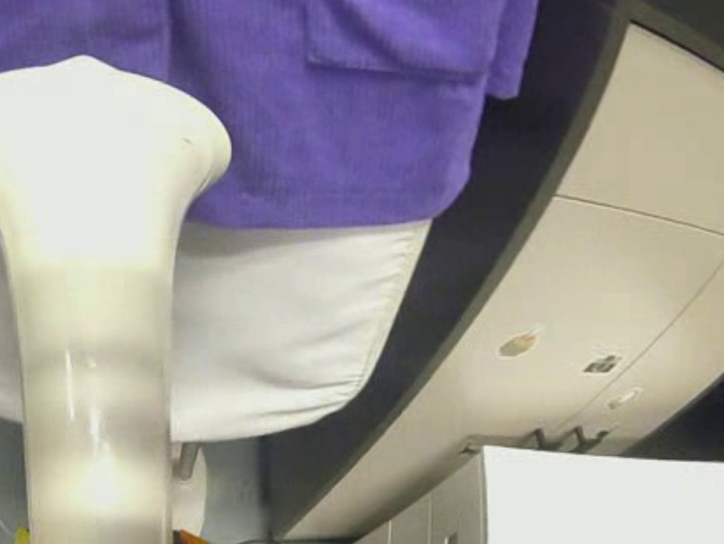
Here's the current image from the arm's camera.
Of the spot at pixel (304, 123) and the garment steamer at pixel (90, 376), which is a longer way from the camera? the spot at pixel (304, 123)
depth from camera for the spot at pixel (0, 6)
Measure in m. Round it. approximately 0.18 m
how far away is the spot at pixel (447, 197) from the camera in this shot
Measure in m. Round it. approximately 0.31 m
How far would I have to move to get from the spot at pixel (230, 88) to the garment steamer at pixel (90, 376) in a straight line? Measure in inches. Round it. approximately 7 in
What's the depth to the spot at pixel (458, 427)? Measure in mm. approximately 645 mm
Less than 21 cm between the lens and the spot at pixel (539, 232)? no
